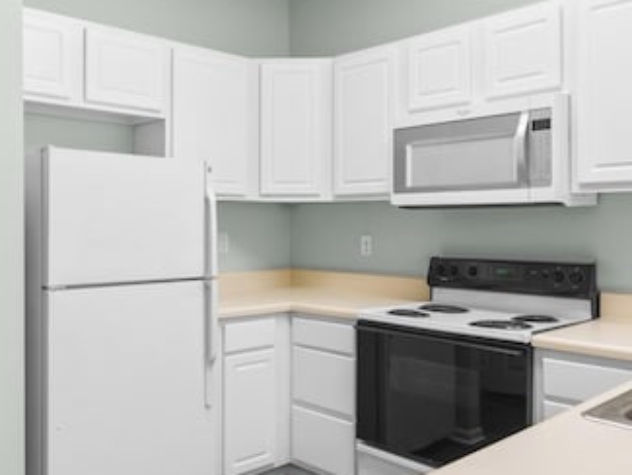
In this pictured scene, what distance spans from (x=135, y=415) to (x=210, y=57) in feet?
6.15

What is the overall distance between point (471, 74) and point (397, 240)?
1.03 m

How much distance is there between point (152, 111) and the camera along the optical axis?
3.07 m

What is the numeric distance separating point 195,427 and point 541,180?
170 cm

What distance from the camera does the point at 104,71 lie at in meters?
2.87

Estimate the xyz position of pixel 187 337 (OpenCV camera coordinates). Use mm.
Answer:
(-517, 398, 2537)

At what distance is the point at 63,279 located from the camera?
2.13 meters

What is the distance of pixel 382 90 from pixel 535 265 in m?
1.10

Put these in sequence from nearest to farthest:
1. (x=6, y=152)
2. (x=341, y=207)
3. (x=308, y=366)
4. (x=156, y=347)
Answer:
(x=6, y=152)
(x=156, y=347)
(x=308, y=366)
(x=341, y=207)

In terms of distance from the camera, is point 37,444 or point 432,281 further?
point 432,281

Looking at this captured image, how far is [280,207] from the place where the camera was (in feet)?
13.3

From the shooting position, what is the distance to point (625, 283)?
2.82m

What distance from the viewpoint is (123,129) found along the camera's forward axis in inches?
128

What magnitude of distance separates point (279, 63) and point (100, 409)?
6.87 feet

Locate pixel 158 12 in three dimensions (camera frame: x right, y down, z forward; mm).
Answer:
(-867, -1229, 3411)

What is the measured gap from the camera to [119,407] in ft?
7.56

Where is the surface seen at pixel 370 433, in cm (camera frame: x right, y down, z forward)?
(22, 84, 285)

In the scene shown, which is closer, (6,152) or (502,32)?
(6,152)

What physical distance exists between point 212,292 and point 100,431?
2.25 feet

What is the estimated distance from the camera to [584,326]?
8.64 feet

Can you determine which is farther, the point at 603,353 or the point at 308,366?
the point at 308,366

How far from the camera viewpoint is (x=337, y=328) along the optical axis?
3.01 metres

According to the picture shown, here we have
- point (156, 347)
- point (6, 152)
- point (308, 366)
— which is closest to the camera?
point (6, 152)
